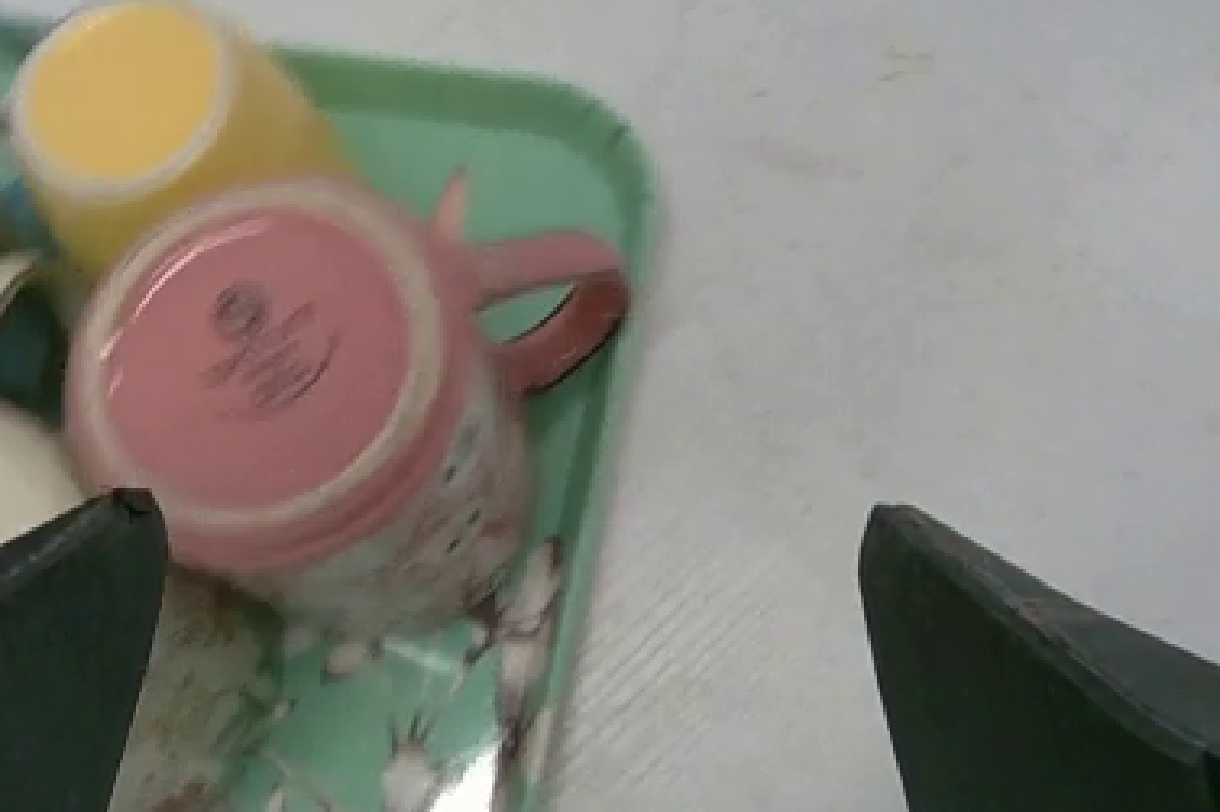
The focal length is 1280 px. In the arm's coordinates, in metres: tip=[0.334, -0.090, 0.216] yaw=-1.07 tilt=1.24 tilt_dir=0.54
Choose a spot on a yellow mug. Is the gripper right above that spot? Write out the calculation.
Yellow mug: pixel (147, 108)
Spot straight below the gripper: (636, 710)
Gap right in the image: about -0.102 m
Gap up in the image: about 0.124 m
Image right, in the arm's axes = (cos(yaw), sin(yaw)) = (cos(-1.07), sin(-1.07)) = (0.480, -0.877)
Image up, in the arm's axes = (-sin(yaw), cos(yaw)) = (0.877, 0.480)
Move = gap right * image right + gap up * image up = -0.102 * (0.480, -0.877) + 0.124 * (0.877, 0.480) = (0.060, 0.149) m
Target = tip + move = (0.334, -0.090) + (0.060, 0.149) = (0.394, 0.059) m
Length of the move = sqrt(0.060^2 + 0.149^2) = 0.161 m
Lined up (within 0.02 m)? 0.161 >= 0.02, so no
